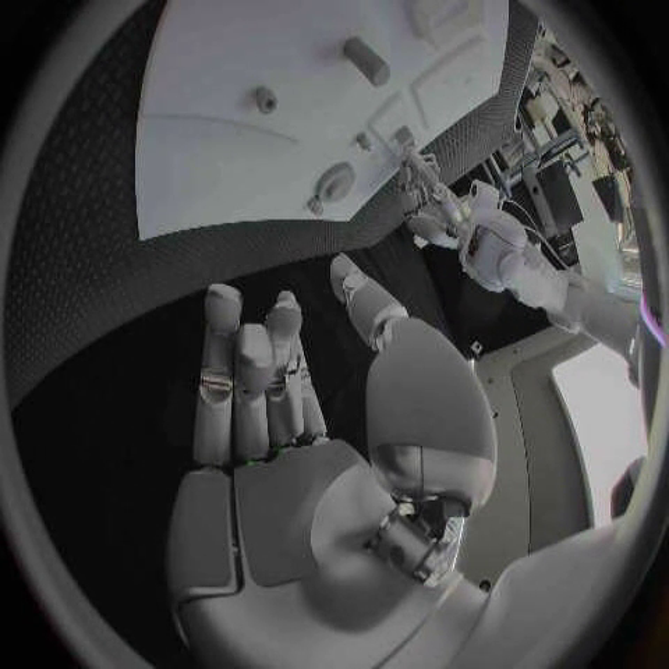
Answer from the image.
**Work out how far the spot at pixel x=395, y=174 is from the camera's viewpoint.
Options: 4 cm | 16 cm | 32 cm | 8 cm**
32 cm

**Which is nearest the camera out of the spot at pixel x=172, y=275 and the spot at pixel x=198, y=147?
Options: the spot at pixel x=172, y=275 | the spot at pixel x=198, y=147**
the spot at pixel x=198, y=147

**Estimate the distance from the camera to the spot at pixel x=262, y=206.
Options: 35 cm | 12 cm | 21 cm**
21 cm

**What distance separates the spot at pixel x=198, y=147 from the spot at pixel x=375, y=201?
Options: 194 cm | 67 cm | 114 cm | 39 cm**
39 cm

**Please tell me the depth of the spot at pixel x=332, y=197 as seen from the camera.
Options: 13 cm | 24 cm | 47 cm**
24 cm

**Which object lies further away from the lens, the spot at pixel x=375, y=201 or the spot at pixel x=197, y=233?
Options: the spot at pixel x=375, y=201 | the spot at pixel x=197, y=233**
the spot at pixel x=375, y=201

